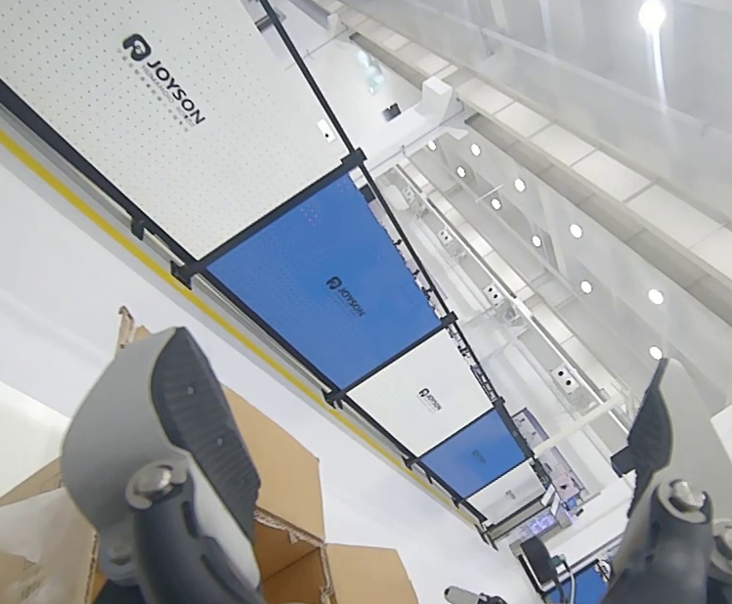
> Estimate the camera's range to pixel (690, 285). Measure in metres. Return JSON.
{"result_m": 6.23}
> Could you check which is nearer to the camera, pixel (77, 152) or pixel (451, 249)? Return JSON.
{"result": "pixel (77, 152)"}
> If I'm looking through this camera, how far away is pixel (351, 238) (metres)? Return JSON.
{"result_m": 2.89}
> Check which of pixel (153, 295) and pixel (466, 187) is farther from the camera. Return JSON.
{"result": "pixel (466, 187)"}
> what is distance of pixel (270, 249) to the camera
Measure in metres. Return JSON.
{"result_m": 2.77}
